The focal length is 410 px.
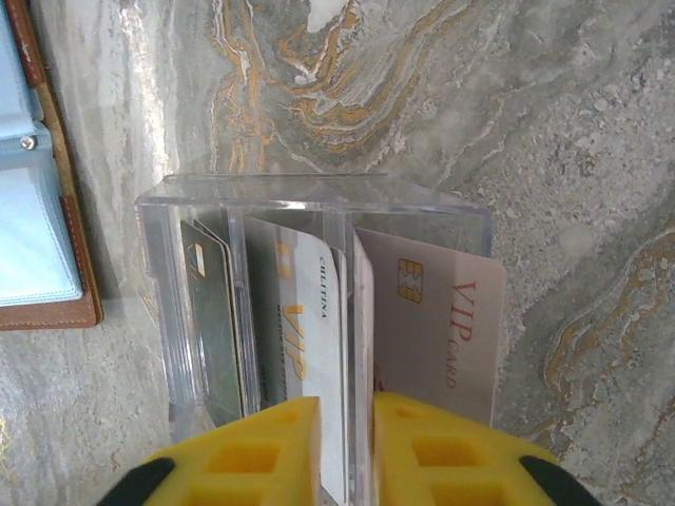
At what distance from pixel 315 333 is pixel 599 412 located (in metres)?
0.132

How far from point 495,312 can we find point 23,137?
18.0 cm

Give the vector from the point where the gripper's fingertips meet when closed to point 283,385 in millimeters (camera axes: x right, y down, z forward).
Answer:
(-20, 9, 45)

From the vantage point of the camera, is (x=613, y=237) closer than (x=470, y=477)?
No

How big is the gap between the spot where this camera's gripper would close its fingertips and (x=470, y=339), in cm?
3.6

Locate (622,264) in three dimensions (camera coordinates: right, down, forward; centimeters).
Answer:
(10.6, 0.4, 15.2)

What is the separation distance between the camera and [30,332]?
198mm

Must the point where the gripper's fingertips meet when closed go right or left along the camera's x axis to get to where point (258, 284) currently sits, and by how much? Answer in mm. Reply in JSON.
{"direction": "left", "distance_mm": 28}

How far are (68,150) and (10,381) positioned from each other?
0.128 meters

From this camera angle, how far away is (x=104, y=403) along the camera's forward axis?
0.203 meters

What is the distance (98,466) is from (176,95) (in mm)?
194

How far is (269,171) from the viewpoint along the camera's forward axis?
6.32 inches

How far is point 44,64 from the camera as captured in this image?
0.161 m

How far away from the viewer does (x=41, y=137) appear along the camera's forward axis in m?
0.162

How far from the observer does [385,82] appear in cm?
14.6

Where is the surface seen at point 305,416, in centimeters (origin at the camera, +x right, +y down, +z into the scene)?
(-0.6, 3.1, 7.7)

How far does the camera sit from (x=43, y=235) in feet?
0.540

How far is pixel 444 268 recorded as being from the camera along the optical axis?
0.104m

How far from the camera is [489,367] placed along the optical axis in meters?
0.100

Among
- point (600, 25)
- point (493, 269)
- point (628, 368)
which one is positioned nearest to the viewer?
point (493, 269)

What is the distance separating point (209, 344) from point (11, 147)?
0.108 m

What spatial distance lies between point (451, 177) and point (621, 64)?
0.065m

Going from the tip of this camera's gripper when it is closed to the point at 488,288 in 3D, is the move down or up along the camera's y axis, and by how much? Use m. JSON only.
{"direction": "up", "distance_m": 0.027}

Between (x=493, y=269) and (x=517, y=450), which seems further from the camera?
(x=493, y=269)

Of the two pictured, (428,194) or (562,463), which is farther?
(562,463)

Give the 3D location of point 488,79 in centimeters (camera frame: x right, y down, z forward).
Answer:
(5.2, -6.0, 14.2)

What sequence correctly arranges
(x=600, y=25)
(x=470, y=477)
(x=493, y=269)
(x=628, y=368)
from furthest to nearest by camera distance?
(x=628, y=368), (x=600, y=25), (x=493, y=269), (x=470, y=477)
